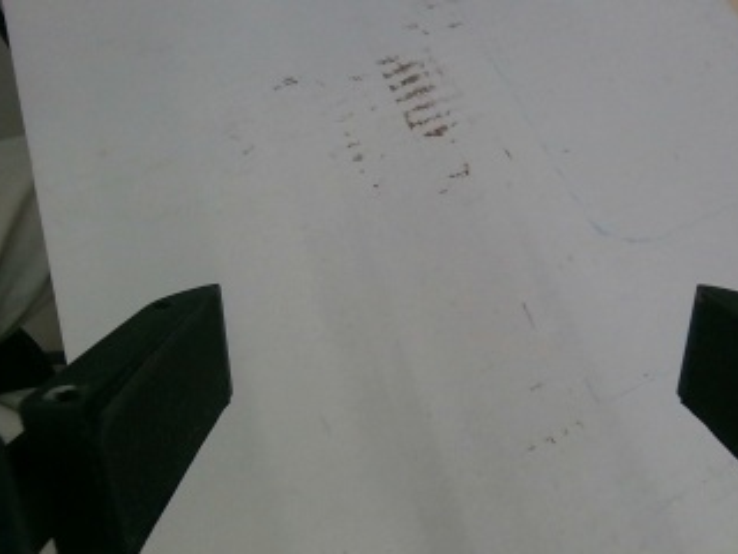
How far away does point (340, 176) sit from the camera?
0.309m

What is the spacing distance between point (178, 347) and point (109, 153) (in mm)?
282

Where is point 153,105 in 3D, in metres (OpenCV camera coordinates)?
(-0.137, -0.110, 0.329)

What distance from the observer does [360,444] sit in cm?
25.3

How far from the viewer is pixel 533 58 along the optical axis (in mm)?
344

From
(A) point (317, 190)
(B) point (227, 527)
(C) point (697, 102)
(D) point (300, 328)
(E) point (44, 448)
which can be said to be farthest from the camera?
(C) point (697, 102)

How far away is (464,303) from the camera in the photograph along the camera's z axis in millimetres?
279

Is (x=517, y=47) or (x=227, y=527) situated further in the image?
(x=517, y=47)

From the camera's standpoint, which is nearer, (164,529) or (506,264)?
(164,529)

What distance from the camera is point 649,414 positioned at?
256 millimetres

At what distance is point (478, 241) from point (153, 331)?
0.774 feet

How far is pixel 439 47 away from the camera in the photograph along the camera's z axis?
34.6 centimetres

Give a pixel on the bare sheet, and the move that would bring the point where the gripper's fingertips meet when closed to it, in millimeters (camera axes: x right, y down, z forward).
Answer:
[439,287], offset (23, 0, 171)

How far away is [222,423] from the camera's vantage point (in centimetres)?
25.8

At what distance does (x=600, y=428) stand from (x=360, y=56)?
0.277 meters

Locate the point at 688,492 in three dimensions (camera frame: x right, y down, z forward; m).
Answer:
(0.162, 0.110, 0.242)

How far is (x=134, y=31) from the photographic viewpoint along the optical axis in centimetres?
35.1

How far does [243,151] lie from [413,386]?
0.581ft
